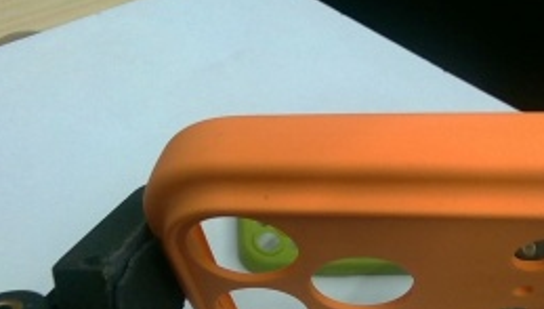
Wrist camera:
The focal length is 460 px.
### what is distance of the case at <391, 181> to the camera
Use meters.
0.056 meters or so.

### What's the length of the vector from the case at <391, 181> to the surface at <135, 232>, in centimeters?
Around 4.2 centimeters.

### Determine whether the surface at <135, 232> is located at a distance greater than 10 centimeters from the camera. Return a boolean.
false

